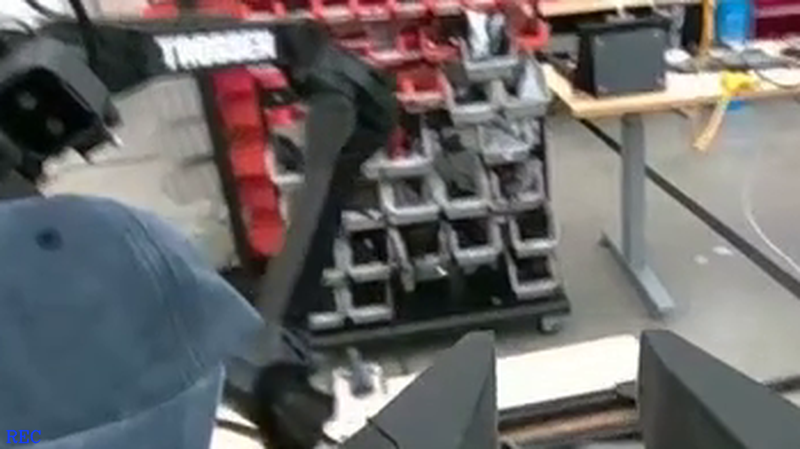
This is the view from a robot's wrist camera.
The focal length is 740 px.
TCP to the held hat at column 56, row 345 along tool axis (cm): 18.2
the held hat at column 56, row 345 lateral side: left
